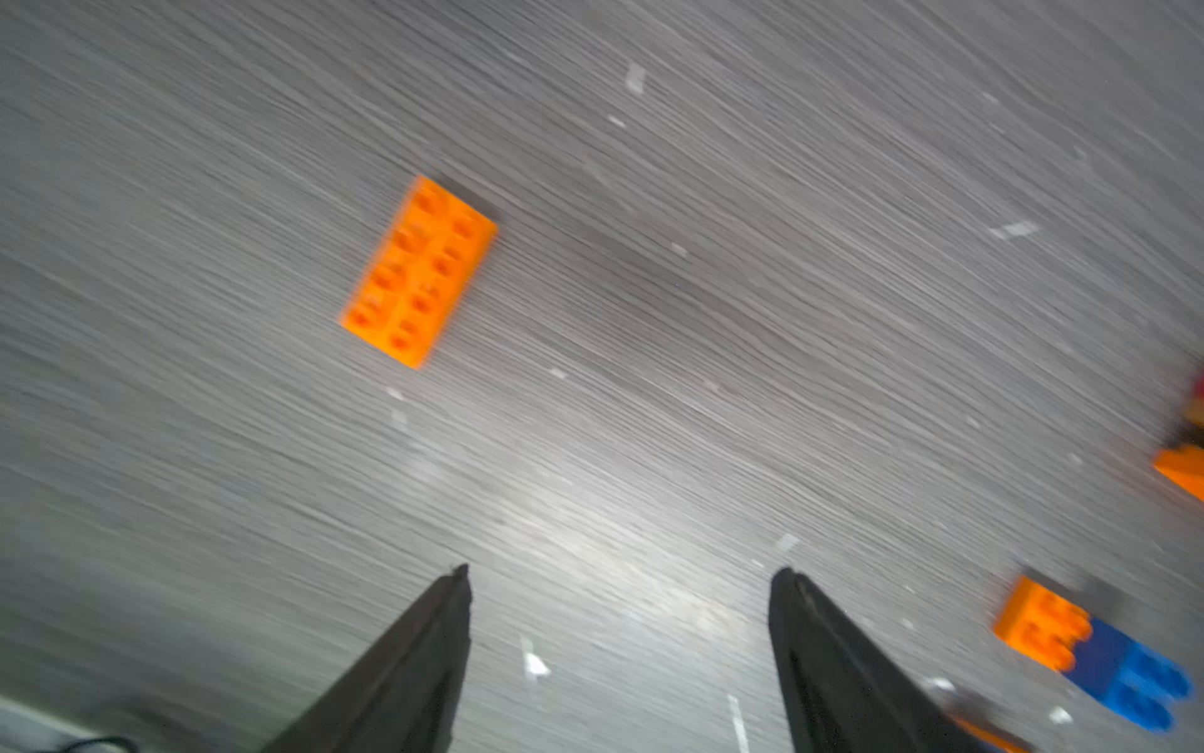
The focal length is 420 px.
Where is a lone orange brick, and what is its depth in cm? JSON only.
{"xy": [418, 271], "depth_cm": 16.2}
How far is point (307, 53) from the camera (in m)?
0.16
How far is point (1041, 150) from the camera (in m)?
0.19
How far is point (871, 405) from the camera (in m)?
0.20
